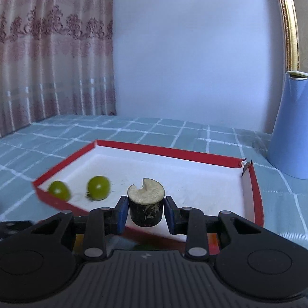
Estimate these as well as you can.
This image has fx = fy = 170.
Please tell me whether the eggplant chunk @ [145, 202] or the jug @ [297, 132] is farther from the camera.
the jug
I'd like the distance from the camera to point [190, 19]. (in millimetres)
851 millimetres
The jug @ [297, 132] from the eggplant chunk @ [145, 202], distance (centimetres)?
36.5 centimetres
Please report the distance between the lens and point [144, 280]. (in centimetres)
4.3 centimetres
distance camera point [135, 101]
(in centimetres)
130.2 centimetres
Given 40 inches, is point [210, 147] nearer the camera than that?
yes
